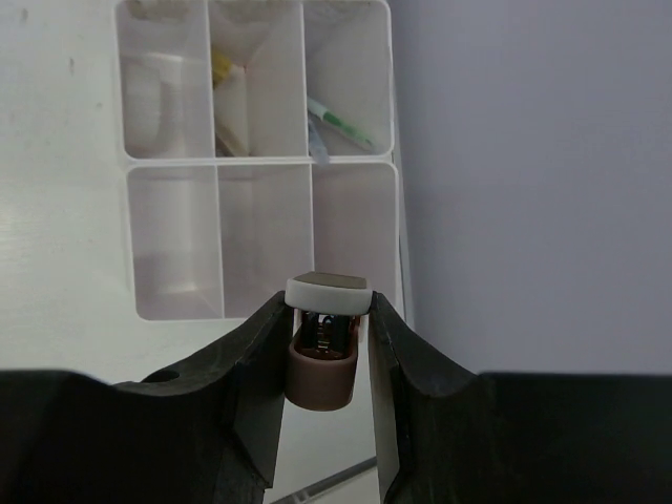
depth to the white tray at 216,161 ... 9.4 in
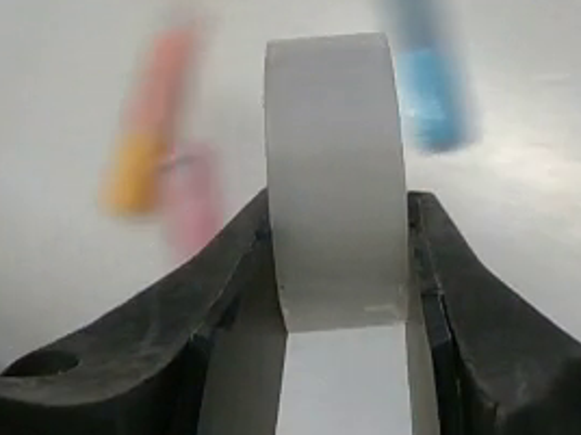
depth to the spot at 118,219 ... 19.0 in
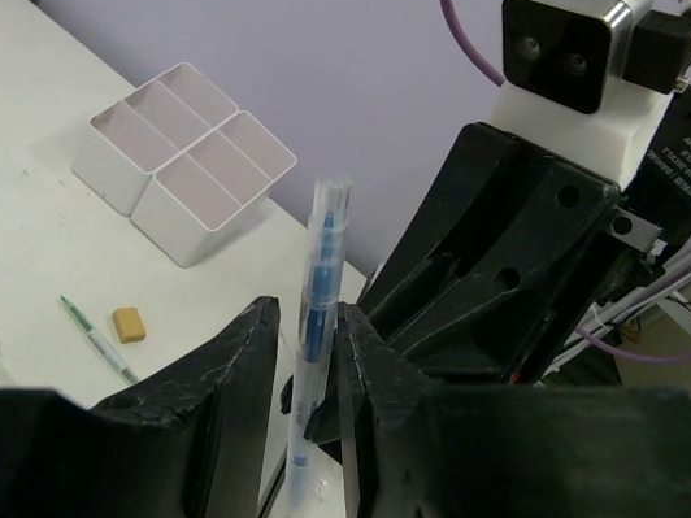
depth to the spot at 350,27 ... 27.3 in
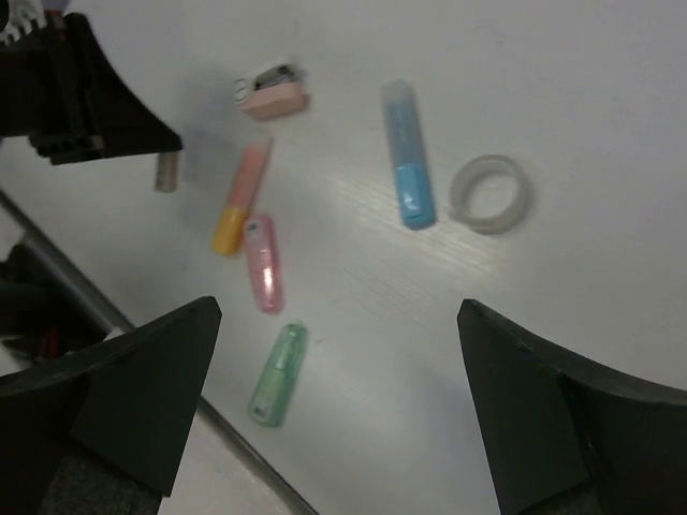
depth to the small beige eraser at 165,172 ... 15.4 in
